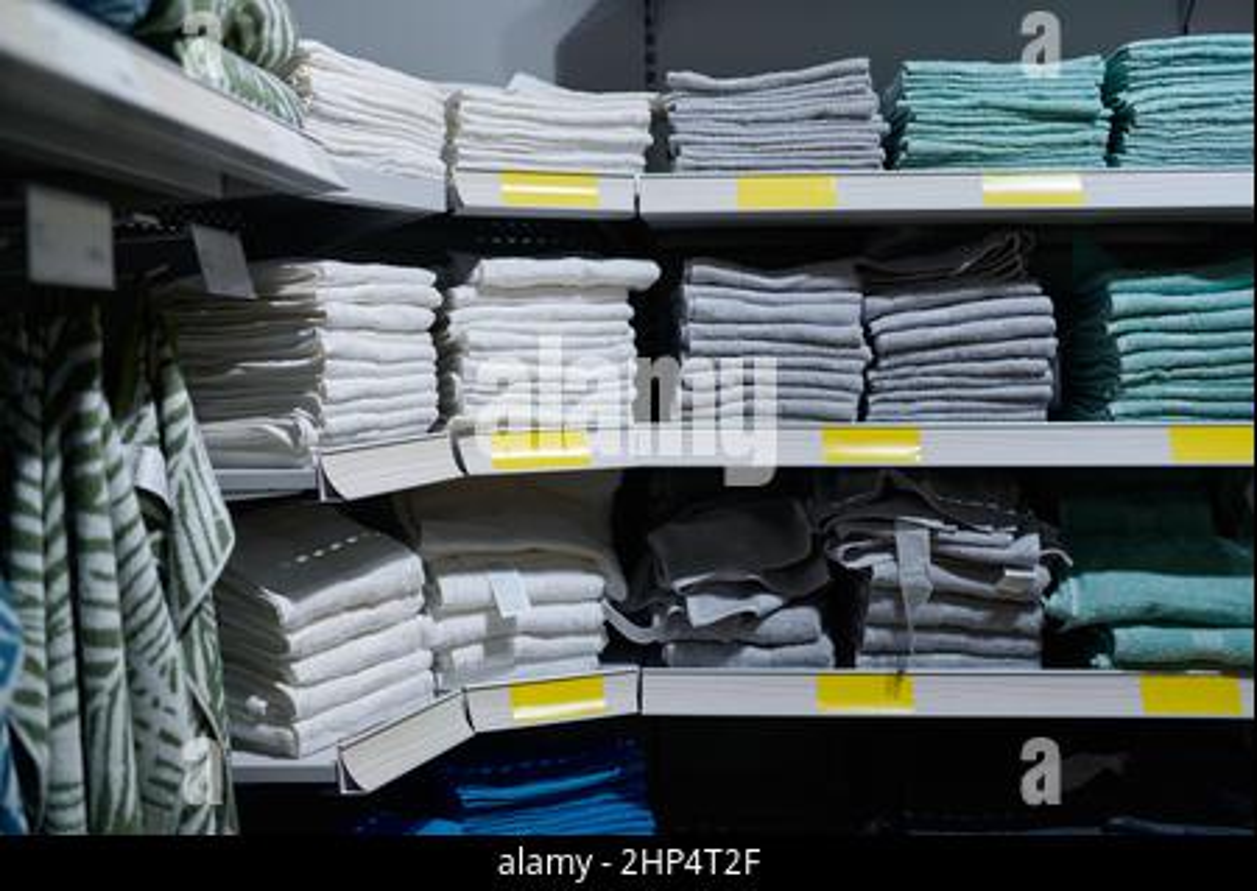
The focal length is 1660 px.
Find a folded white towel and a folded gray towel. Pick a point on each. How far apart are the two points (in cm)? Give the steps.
Folded white towel: pixel (319, 694), depth: about 187.6 cm
Folded gray towel: pixel (750, 654), depth: about 221.1 cm
Offset in the image plane: about 51.0 cm
Depth offset = 221.1 - 187.6 = 33.5 cm
Straight-line distance = sqrt(offset in the image plane^2 + depth offset^2) = sqrt(51.0^2 + 33.5^2) = 61.0 cm
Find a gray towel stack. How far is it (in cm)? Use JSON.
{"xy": [939, 568], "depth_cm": 220.9}
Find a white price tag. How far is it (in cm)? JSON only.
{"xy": [68, 241], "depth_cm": 147.9}
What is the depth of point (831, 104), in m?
2.155
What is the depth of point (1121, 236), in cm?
235.5
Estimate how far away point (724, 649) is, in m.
2.219
